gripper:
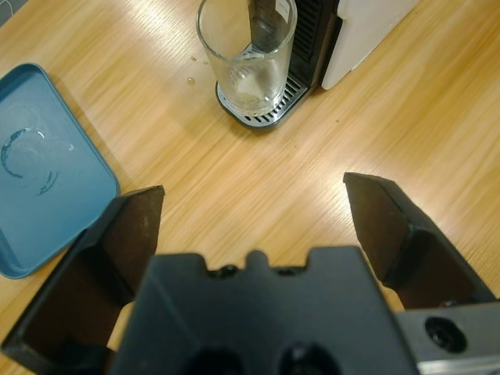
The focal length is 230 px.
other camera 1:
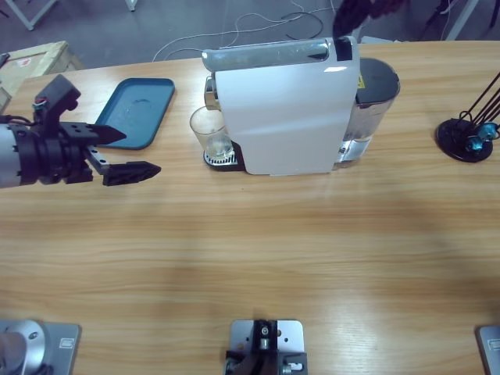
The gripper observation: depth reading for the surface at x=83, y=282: 2.7 in
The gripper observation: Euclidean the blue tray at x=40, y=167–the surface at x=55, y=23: 8.0 in
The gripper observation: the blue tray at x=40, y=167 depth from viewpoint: 10.8 in
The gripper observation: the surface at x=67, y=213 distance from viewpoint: 10.4 in
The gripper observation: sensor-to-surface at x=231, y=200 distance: 10.2 in
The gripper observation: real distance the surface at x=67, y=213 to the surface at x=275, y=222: 9.4 in
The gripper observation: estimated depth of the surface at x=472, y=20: 10.6 in
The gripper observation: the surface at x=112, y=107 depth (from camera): 11.0 in
